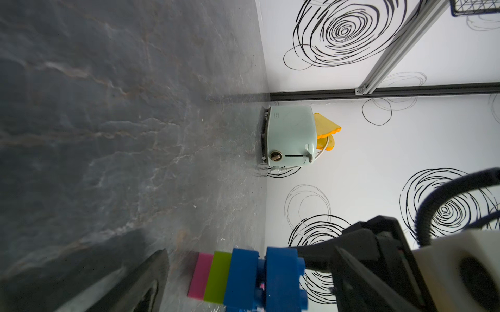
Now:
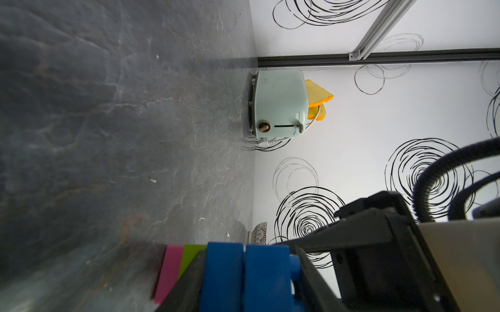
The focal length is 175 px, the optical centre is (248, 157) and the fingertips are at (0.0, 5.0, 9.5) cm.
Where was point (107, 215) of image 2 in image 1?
[171, 229]
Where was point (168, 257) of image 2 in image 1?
[199, 264]
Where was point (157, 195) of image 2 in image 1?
[196, 217]
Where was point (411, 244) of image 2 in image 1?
[400, 267]
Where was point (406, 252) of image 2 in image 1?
[393, 272]
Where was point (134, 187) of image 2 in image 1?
[184, 211]
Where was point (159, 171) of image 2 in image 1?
[198, 199]
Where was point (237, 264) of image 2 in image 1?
[254, 267]
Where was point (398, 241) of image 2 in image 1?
[386, 261]
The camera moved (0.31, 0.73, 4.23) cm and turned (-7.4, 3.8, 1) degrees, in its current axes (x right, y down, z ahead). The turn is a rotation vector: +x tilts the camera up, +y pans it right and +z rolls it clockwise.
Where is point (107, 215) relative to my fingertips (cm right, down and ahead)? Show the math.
Match in image 1: (171, 229)
Lens distortion: small
Corrected for the turn = (171, 229) rotated by (7.4, -3.8, -1) degrees = (162, 207)
Shift in x = 162 - 107 = 55 px
Pixels from centre = 162 - 248 = -86 px
Depth = (focal length * move right - pixels from centre * move ahead) / shift = (175 * 0.31 - (-86) * 4.23) / 55 = (54.25 - (-363.78)) / 55 = 418.03 / 55 = 7.6 cm
Right of the camera = (x - centre x) * depth / focal length = (107 - 248) * 7.6 / 175 = -6.1 cm
Down from the camera = (y - centre y) * depth / focal length = (215 - 157) * 7.6 / 175 = 2.5 cm
From the fingertips = (right, down, depth) - fingertips = (-6.1, 2.5, 7.6) - (0.0, 5.0, 9.5) = (-6.1, -2.5, -1.9) cm
Between the fingers? no
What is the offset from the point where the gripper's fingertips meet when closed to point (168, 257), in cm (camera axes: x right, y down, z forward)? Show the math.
Match in image 1: (199, 264)
Lens distortion: small
Corrected for the turn = (199, 264) rotated by (7.4, -3.8, -1) degrees = (192, 238)
Shift in x = 192 - 168 = 24 px
Pixels from centre = 192 - 248 = -56 px
Depth = (focal length * move right - pixels from centre * move ahead) / shift = (175 * 0.31 - (-56) * 4.23) / 24 = (54.25 - (-236.88)) / 24 = 291.13 / 24 = 12.1 cm
Right of the camera: about -5.6 cm
Down from the camera: about 6.4 cm
From the fingertips = (right, down, depth) - fingertips = (-5.6, 6.4, 12.1) - (0.0, 5.0, 9.5) = (-5.6, 1.4, 2.6) cm
Between the fingers? no
